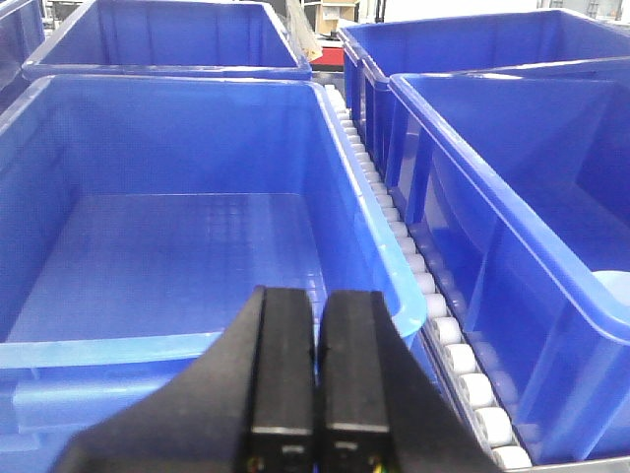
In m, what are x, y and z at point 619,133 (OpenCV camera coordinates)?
(0.427, -0.110, 0.660)

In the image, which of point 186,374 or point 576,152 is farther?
point 576,152

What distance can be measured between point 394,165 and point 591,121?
11.43 inches

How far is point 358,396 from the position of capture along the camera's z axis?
8.4cm

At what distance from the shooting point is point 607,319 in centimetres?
27.3

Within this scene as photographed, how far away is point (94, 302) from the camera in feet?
1.535

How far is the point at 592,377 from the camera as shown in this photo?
0.306 m

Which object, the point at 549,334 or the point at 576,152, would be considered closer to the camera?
the point at 549,334

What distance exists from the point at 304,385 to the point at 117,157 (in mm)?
567

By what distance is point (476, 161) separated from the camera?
429 millimetres

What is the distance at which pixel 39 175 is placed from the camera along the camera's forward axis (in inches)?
19.55

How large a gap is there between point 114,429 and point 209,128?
1.805 ft

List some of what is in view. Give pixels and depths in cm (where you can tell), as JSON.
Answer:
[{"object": "roller track", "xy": [433, 296]}, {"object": "open blue bin", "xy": [168, 256], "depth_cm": 53.2}]

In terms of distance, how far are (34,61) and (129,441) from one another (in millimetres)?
624

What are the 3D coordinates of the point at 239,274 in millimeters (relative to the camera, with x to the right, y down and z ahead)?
(-67, 63, 514)

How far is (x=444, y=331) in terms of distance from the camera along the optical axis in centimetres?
49.0

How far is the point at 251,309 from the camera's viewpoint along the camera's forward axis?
0.106 m

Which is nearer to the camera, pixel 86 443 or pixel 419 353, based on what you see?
pixel 86 443
